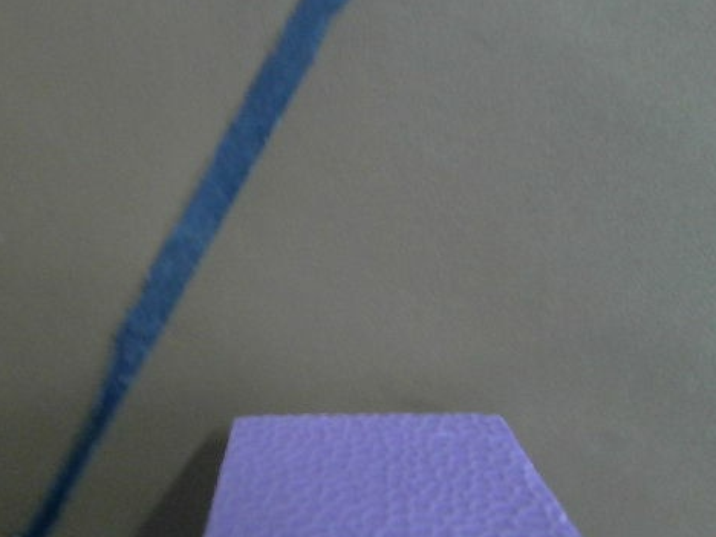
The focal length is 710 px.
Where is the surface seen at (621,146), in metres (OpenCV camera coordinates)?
(0.063, -0.029, 0.172)

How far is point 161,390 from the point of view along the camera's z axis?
17.4cm

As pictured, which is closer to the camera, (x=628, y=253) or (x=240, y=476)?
(x=240, y=476)

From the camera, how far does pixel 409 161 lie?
6.67 inches

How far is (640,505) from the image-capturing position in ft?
0.609

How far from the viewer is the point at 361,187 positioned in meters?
0.170

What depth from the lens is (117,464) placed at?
0.579 feet

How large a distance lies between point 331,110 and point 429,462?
83mm

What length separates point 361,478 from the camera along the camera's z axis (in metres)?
0.128

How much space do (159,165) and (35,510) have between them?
0.307ft

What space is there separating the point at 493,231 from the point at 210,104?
7.4 cm

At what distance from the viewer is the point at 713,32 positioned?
16.9 cm

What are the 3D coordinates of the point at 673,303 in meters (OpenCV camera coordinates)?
(0.077, 0.009, 0.178)

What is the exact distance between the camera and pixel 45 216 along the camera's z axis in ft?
0.546

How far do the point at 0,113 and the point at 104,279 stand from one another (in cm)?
4.6

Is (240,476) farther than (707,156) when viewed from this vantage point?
No

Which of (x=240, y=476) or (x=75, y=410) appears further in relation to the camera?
(x=75, y=410)

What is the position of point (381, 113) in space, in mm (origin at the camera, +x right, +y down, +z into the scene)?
(6, -37, 167)

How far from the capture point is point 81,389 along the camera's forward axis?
17.3 centimetres

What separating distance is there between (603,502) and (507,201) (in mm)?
81

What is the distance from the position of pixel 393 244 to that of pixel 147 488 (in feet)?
0.288
